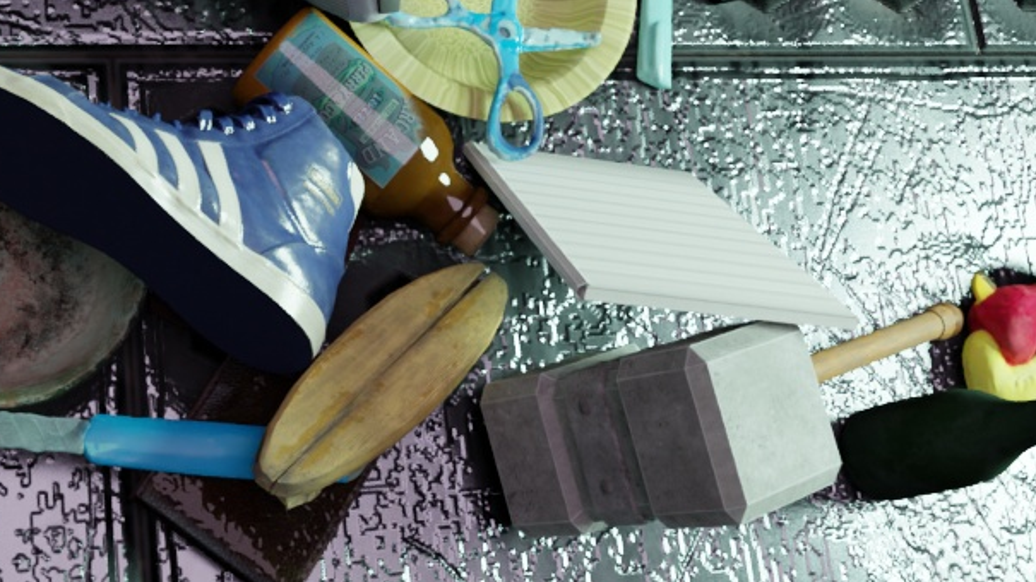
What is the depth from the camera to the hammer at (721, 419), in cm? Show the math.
Edges: (484, 426), (961, 329)
Real size across the line of sight ≈ 26.6 cm
Size in pixels = √((961 − 484)² + (426 − 329)²) = 487 px
Focal length ≈ 1570 px
Distance = focal length × real size ÷ size in pixels = 1570 × 26.6 ÷ 487 = 85.8 cm
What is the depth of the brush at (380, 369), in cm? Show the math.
Edges: (259, 485), (496, 274)
Real size across the line of sight ≈ 16.3 cm
Size in pixels = √((496 − 259)² + (485 − 274)²) = 317 px
Distance = focal length × real size ÷ size in pixels = 1570 × 16.3 ÷ 317 = 80.7 cm
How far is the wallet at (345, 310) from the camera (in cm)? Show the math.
Edges: (157, 369), (389, 265)
Real size across the line of sight ≈ 13.5 cm
Size in pixels = √((389 − 157)² + (369 − 265)²) = 254 px
Distance = focal length × real size ÷ size in pixels = 1570 × 13.5 ÷ 254 = 83.4 cm
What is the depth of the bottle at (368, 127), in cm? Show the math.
Edges: (266, 43), (491, 236)
Real size across the line of sight ≈ 16.1 cm
Size in pixels = √((491 − 266)² + (236 − 43)²) = 296 px
Distance = focal length × real size ÷ size in pixels = 1570 × 16.1 ÷ 296 = 85.4 cm
